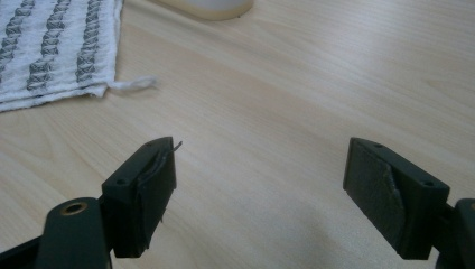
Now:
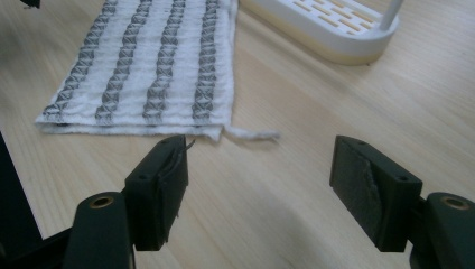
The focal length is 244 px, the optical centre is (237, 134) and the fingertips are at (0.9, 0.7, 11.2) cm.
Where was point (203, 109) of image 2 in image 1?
[86, 73]
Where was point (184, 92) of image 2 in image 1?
[67, 62]
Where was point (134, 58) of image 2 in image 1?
[19, 45]
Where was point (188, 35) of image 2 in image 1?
[74, 18]
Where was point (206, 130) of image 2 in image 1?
[90, 89]
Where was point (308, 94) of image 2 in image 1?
[186, 47]
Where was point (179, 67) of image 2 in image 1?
[65, 45]
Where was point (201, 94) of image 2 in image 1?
[83, 61]
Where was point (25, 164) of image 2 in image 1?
out of view
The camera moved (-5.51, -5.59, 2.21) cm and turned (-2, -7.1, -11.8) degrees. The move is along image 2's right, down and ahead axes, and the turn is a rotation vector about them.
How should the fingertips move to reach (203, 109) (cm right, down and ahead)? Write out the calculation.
Same point in image 1: (86, 73)
Lens distortion: small
Corrected for the turn = (86, 73) rotated by (2, 7.1, 11.8) degrees = (139, 43)
Shift in y = 43 − 109 = -66 px
Pixels from centre = 43 − 134 = -91 px
Depth = (focal length × move down − pixels from centre × move ahead) ÷ shift = (244 × (-5.59) − (-91) × 2.21) ÷ (-66) = (-1363.96 − (-201.11)) ÷ (-66) = -1162.85 ÷ (-66) = 17.6 cm
Right of the camera = (x − centre x) × depth ÷ focal length = (203 − 237) × 17.6 ÷ 244 = -2.5 cm
Down from the camera = (y − centre y) × depth ÷ focal length = (109 − 134) × 17.6 ÷ 244 = -1.8 cm
From the fingertips = (right, down, depth) − fingertips = (-2.5, -1.8, 17.6) − (0.9, 0.7, 11.2) = (-3.4, -2.5, 6.4) cm
Between the fingers? no
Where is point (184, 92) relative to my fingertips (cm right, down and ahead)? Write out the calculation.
Same point in image 1: (67, 62)
Lens distortion: small
Corrected for the turn = (67, 62) rotated by (2, 7.1, 11.8) degrees = (124, 30)
Shift in y = 30 − 92 = -62 px
Pixels from centre = 30 − 134 = -104 px
Depth = (focal length × move down − pixels from centre × move ahead) ÷ shift = (244 × (-5.59) − (-104) × 2.21) ÷ (-62) = (-1363.96 − (-229.84)) ÷ (-62) = -1134.12 ÷ (-62) = 18.3 cm
Right of the camera = (x − centre x) × depth ÷ focal length = (184 − 237) × 18.3 ÷ 244 = -4.0 cm
Down from the camera = (y − centre y) × depth ÷ focal length = (92 − 134) × 18.3 ÷ 244 = -3.1 cm
From the fingertips = (right, down, depth) − fingertips = (-4.0, -3.1, 18.3) − (0.9, 0.7, 11.2) = (-4.9, -3.8, 7.1) cm
Between the fingers? no
